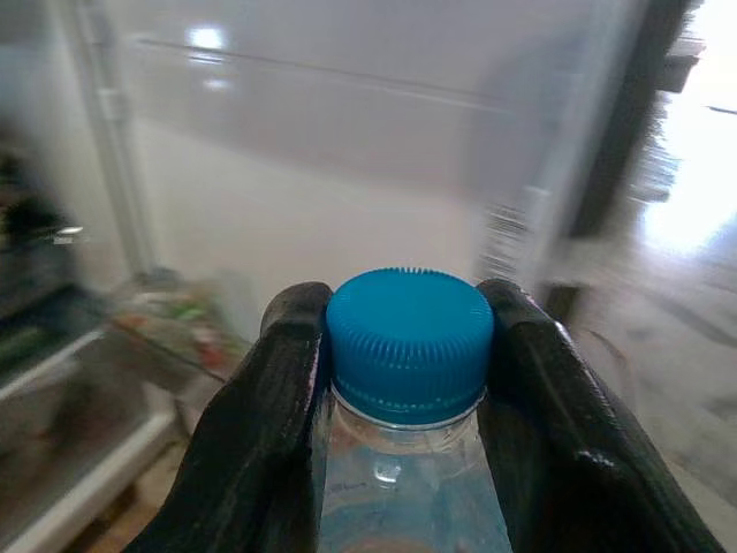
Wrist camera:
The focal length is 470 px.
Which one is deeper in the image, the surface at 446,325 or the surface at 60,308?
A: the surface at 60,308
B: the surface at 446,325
A
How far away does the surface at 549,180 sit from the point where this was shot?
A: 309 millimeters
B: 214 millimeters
A
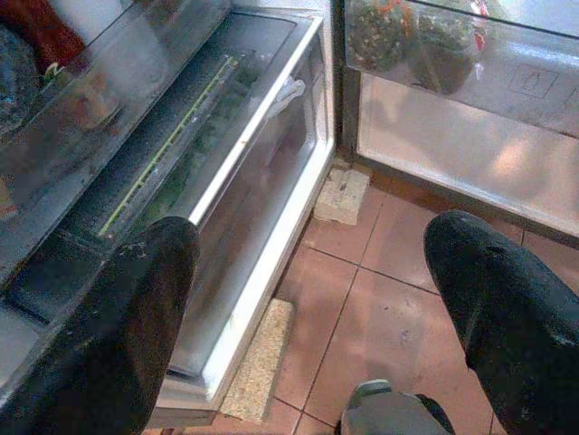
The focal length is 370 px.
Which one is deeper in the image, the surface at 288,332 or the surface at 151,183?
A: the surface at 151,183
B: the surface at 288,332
B
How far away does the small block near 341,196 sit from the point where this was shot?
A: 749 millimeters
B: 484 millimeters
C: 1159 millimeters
A
